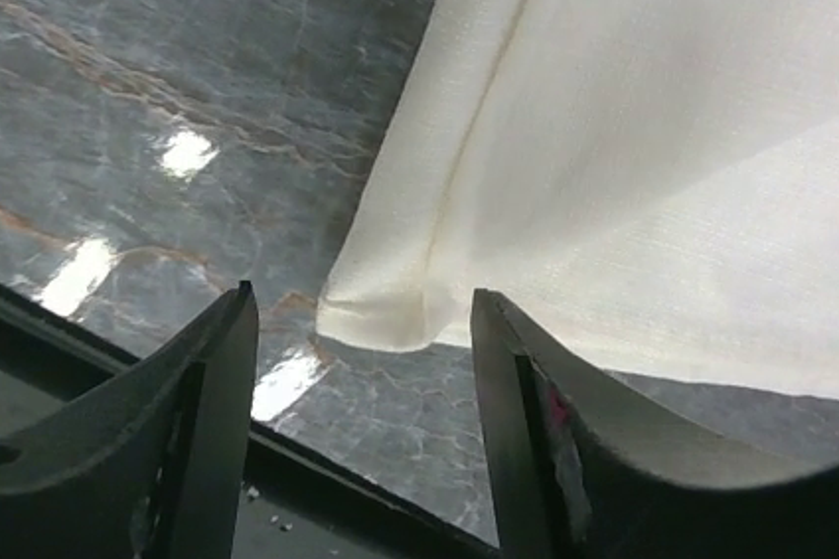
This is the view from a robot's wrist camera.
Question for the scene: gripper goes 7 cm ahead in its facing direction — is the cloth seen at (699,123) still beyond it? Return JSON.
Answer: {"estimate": false}
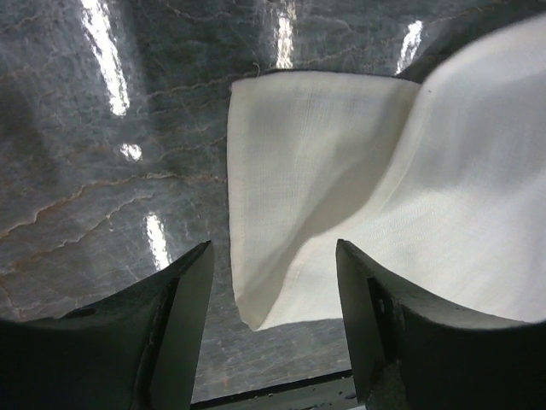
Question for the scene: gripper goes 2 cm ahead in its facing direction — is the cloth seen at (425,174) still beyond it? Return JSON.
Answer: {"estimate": true}
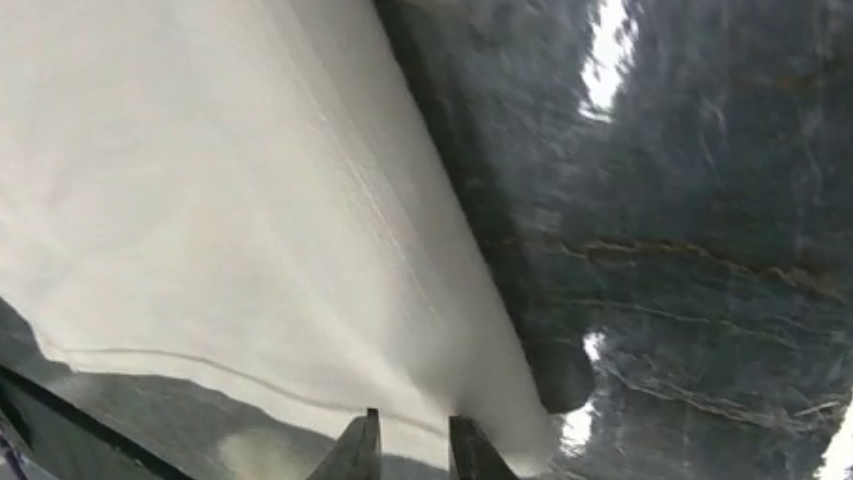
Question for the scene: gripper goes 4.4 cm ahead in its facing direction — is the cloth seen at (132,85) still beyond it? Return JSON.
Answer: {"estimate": true}
